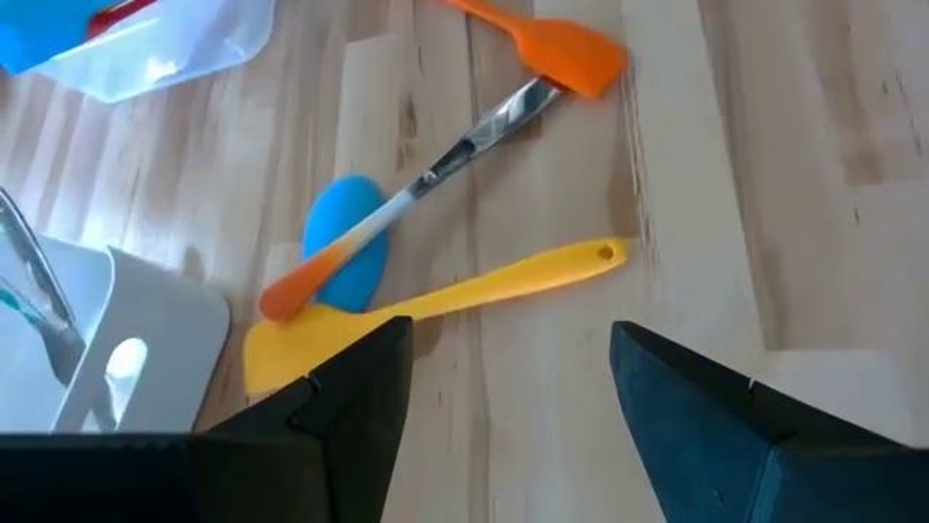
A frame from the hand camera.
A speaker who always confuses left and right asks for 'the left one' of the yellow spatula at pixel [288, 347] and the orange spatula at pixel [569, 53] in this picture. Which do they actually want, the orange spatula at pixel [569, 53] or the yellow spatula at pixel [288, 347]? -> the orange spatula
If the yellow spatula at pixel [288, 347] were moved halfway toward the orange spatula at pixel [569, 53], would it then be right of the orange spatula at pixel [569, 53] in the camera's view? -> no
